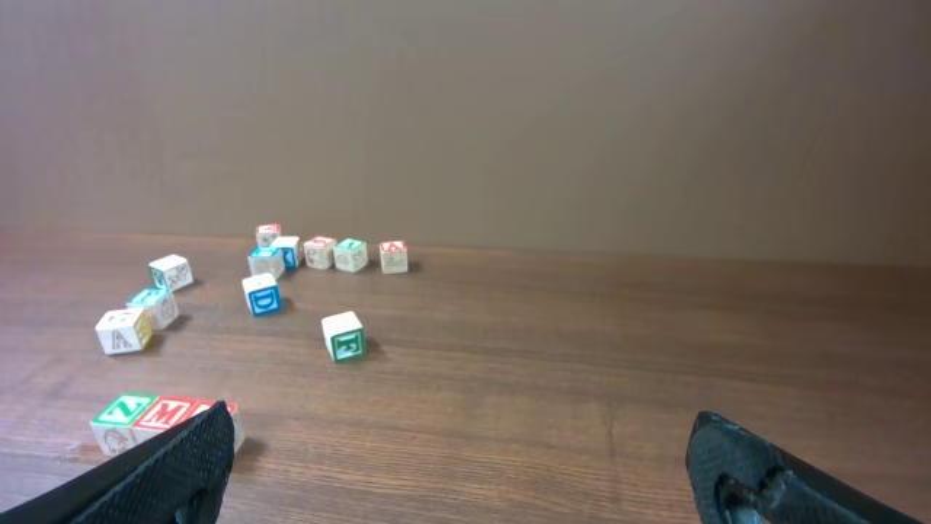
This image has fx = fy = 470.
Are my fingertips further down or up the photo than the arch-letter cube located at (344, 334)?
The fingertips are further down in the photo.
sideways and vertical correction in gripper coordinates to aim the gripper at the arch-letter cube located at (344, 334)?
Go 4.0 in to the left and 6.1 in down.
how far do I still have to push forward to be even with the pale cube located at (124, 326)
About 11.0 in, forward only.
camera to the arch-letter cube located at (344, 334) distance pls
Estimated at 16.0 in.
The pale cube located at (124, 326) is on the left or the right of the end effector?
Going by the photo, left.
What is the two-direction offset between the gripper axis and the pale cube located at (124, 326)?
In the gripper's own frame, pointing the fingers straight at the pale cube located at (124, 326) calls for a shift of 11.9 in to the left and 6.1 in down.
